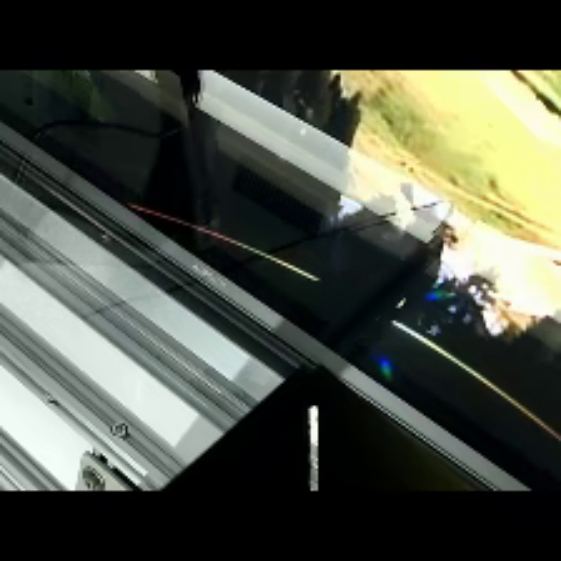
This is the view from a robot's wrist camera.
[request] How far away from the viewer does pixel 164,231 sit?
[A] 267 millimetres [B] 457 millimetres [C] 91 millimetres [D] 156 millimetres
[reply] [A]
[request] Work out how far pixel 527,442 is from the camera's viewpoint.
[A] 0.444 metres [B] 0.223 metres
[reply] [B]
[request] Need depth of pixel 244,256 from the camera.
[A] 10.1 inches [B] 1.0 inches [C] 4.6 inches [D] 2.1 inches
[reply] [A]
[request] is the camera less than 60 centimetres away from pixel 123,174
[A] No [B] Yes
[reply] [B]
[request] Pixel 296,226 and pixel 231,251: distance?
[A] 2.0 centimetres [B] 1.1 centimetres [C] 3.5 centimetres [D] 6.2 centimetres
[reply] [C]
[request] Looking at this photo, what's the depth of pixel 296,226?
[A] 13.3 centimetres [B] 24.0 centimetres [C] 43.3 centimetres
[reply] [B]
